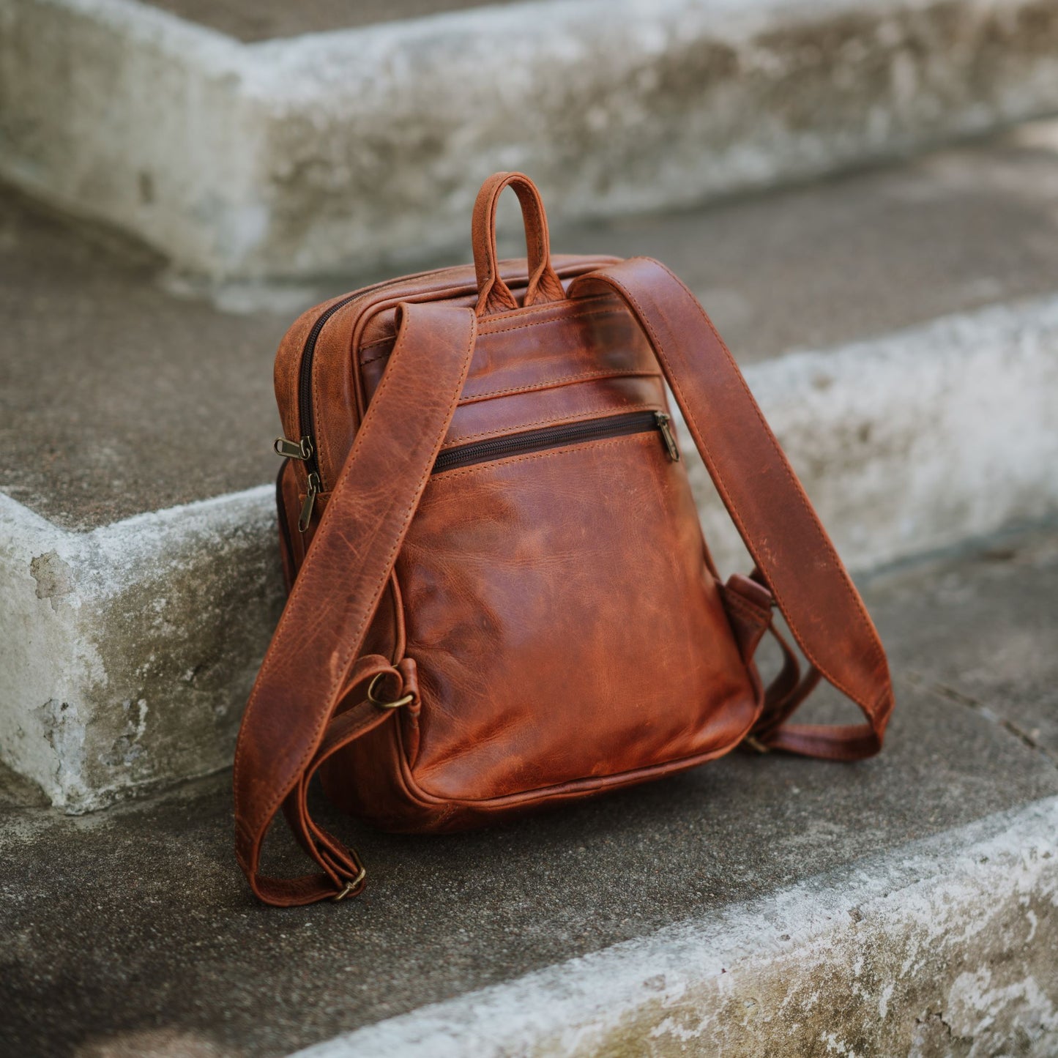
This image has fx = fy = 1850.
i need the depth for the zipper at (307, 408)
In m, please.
1.177 m
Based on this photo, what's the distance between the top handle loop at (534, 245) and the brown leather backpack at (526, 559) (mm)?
210 mm
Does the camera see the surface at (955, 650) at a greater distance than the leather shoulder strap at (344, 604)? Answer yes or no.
Yes
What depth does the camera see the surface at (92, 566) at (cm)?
120.2 cm
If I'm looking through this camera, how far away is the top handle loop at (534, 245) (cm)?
121.1 cm
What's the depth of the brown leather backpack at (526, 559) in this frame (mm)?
1160 mm
